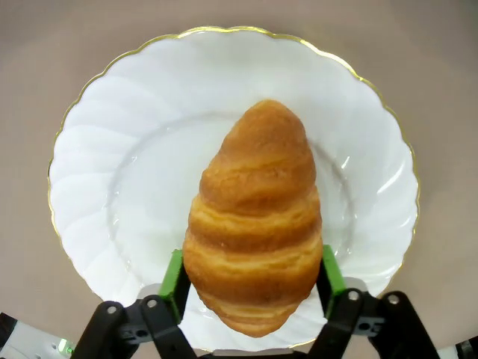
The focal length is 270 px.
The croissant has a width of 2.4 inches.
The distance from the camera to the plate is 4.6 inches.
The camera depth at the croissant is 4.2 inches.
As the crow flies, the plate at x=146, y=125 to the croissant at x=252, y=244 is 2.8 inches.
